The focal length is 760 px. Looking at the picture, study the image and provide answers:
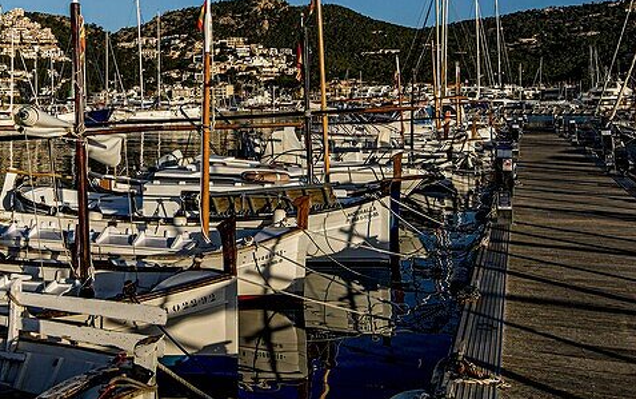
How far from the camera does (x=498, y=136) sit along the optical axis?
183ft

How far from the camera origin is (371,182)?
30047mm

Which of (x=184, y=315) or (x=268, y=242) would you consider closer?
(x=184, y=315)

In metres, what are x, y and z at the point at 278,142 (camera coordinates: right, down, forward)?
(-2.05, -2.82, 37.52)

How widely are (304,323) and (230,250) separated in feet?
16.0

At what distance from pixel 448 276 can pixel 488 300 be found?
6.96m

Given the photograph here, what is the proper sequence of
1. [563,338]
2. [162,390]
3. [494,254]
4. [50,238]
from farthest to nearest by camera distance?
[50,238] → [494,254] → [162,390] → [563,338]

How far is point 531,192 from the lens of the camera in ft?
87.6

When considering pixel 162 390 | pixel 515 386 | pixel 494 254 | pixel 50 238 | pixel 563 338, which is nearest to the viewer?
pixel 515 386

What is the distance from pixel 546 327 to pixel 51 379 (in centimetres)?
665

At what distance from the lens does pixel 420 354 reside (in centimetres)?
1663

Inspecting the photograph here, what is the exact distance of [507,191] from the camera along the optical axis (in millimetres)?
26928

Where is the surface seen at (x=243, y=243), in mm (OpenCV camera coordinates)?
(-1804, 1023, 18098)

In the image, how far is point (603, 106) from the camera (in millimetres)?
71917

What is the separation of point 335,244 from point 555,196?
727cm

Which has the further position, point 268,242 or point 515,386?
point 268,242

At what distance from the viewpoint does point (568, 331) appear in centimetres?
1104

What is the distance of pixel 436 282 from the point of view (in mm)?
18801

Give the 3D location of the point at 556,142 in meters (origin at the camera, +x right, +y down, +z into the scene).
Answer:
(15.29, -3.91, 53.02)

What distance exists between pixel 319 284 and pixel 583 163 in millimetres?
19390

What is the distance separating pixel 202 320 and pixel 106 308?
9.78 feet

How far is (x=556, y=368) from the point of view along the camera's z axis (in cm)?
952

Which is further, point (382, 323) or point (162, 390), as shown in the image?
point (382, 323)
